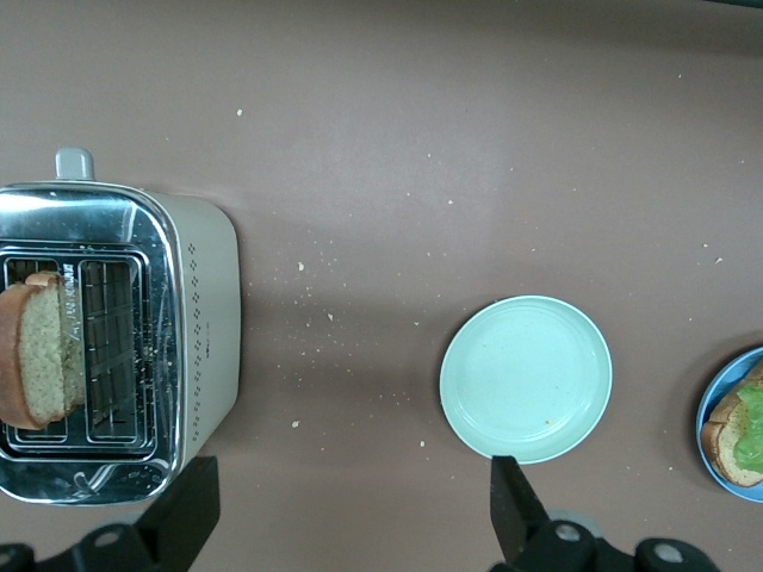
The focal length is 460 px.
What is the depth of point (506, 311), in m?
0.527
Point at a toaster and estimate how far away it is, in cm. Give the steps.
Location: (144, 261)
Opposite edges: (120, 186), (120, 502)
Apparent size = 502 - 186 = 316 px
Actual size: about 24.2 cm
Distance from the camera = focal length * actual size / apparent size = 460 * 24.2 / 316 = 35.2 cm
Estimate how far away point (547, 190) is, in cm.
51.8
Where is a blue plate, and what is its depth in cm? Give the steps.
Location: (526, 375)
Opposite edges: (440, 379), (610, 379)
Apparent size = 610 - 440 = 170 px
Actual size: about 19.9 cm
Distance from the camera = focal length * actual size / apparent size = 460 * 19.9 / 170 = 53.8 cm
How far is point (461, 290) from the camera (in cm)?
53.0
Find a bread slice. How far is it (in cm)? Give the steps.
Location: (38, 396)
Opposite edges: (41, 272), (41, 428)
Apparent size = 428 - 272 = 156 px
Actual size: about 10.8 cm
Distance from the camera = focal length * actual size / apparent size = 460 * 10.8 / 156 = 31.8 cm
